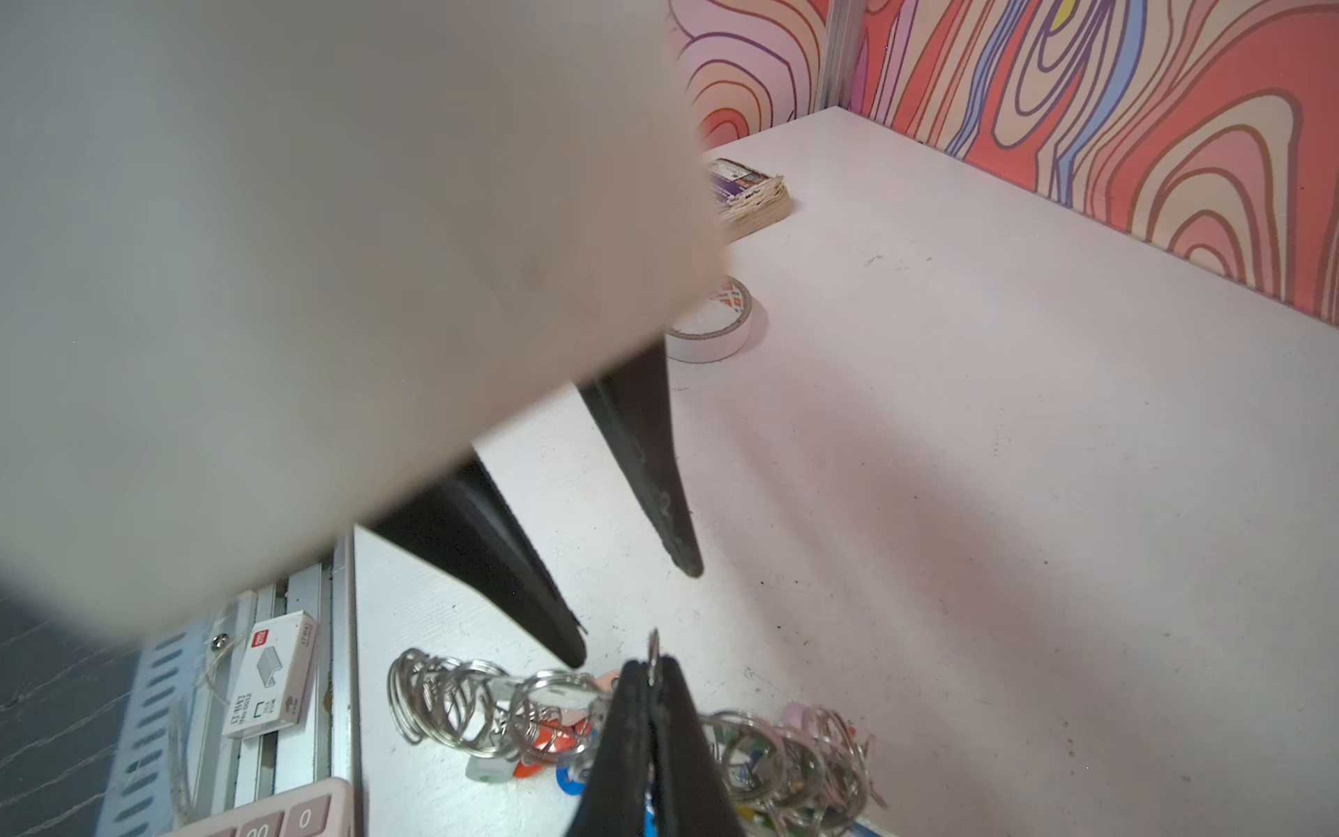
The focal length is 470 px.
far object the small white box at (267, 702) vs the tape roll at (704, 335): The tape roll.
